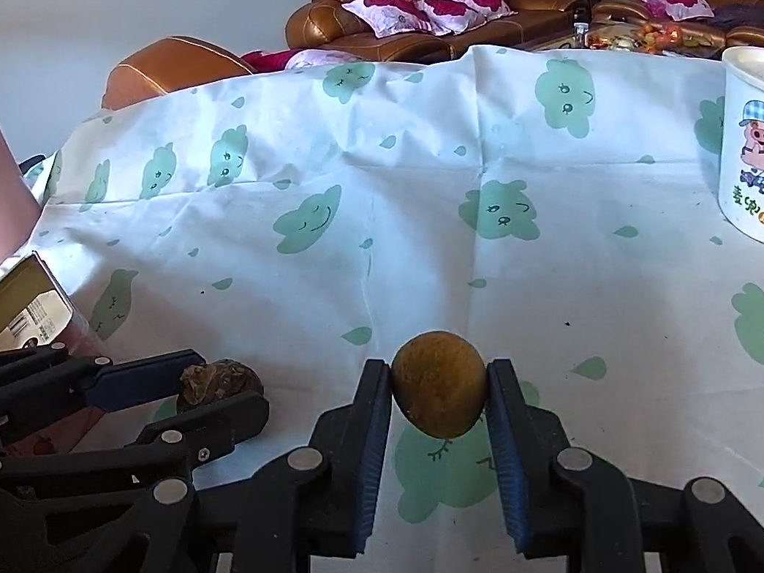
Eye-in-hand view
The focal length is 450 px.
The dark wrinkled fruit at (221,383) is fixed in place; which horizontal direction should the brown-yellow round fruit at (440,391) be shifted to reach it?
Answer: left
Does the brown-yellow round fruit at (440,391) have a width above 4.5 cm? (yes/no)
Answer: no
